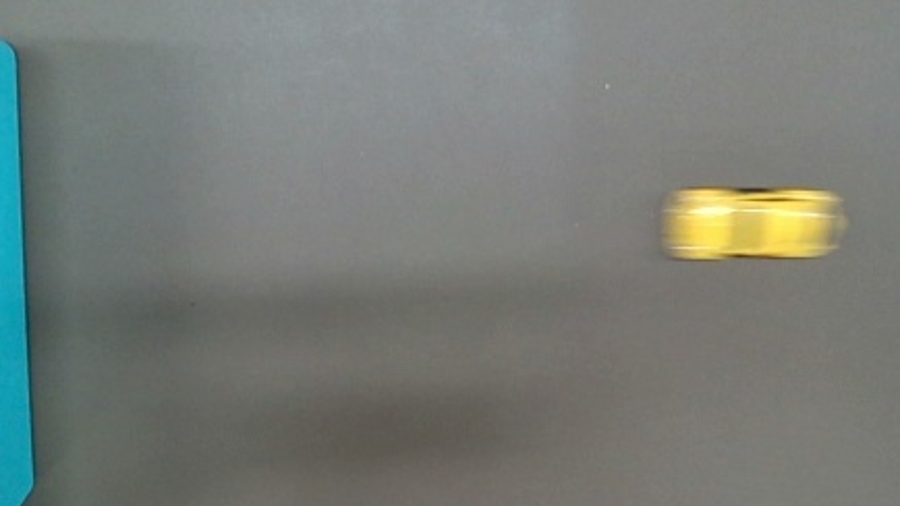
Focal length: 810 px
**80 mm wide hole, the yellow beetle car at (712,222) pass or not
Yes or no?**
Yes

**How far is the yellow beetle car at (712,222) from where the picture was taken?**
543 mm or so.

